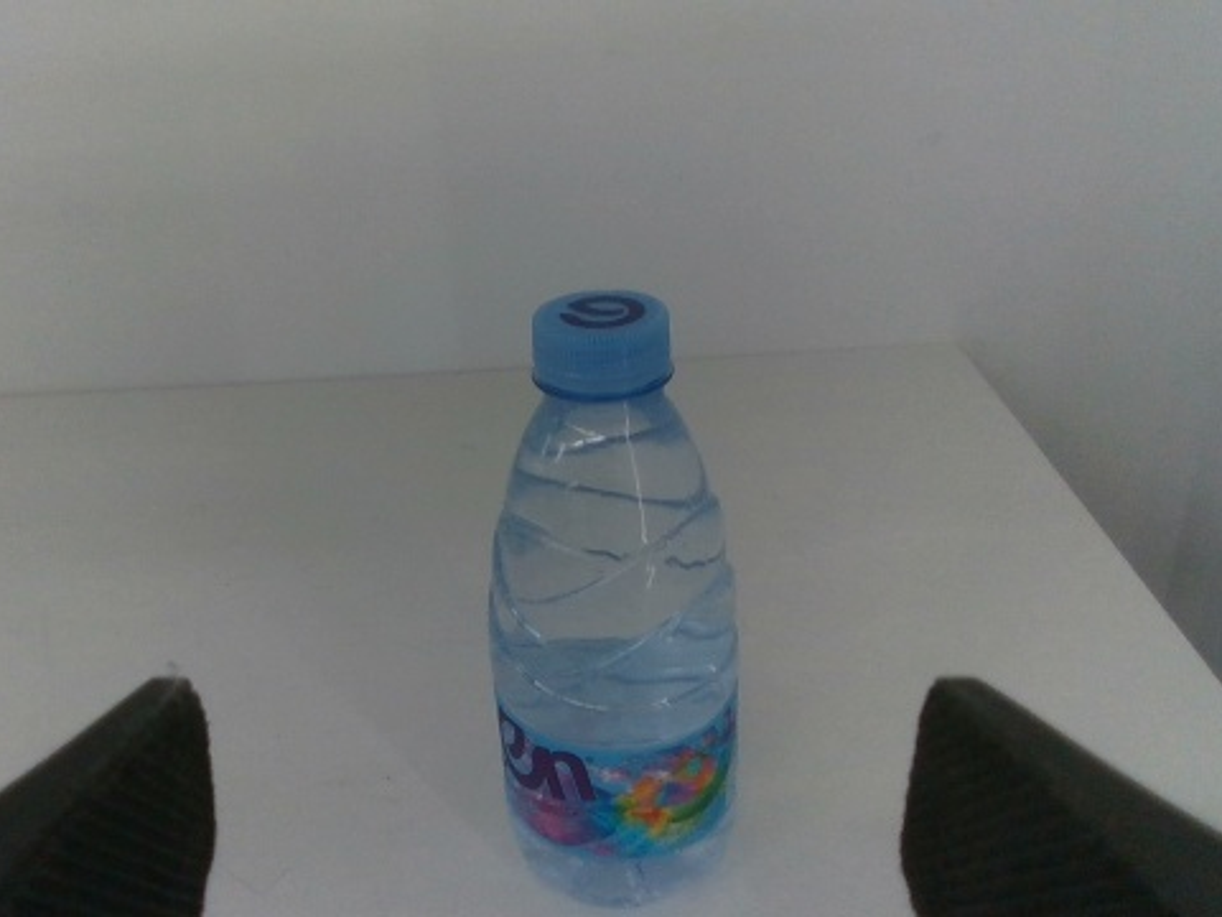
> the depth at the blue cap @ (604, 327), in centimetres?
24.8 cm.
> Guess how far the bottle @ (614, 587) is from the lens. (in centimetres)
26.7 cm.
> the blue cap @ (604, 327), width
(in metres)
0.029 m.
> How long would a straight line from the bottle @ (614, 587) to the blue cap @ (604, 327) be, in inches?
2.4 in.
